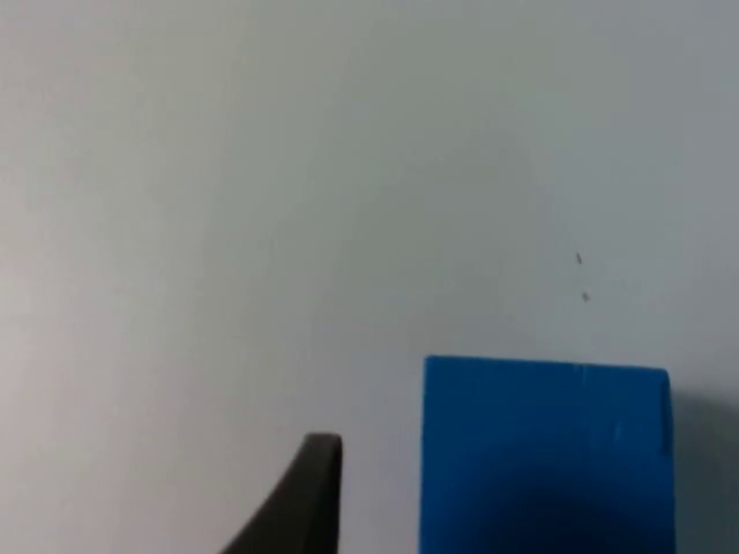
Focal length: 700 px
Q1. Let me know the depth of the spot at <144, 425>. In cm, please.
A1. About 20.7 centimeters

Q2. Need depth of the spot at <625, 187> from the camera. In cm, please.
A2. About 19.8 centimeters

Q3. Which is the more faraway one, the spot at <243, 496> or the blue cube seen at <544, 456>?
A3. The spot at <243, 496>

Q4. Is the spot at <497, 402> more remote from the camera than the spot at <627, 98>? True or false?
A4. False

Q5. What distance is the spot at <539, 67> from the camera at, in cm?
A5. About 20.8 centimeters

Q6. What's the z-distance of the spot at <484, 208> from the camera, in cm?
A6. About 20.3 centimeters

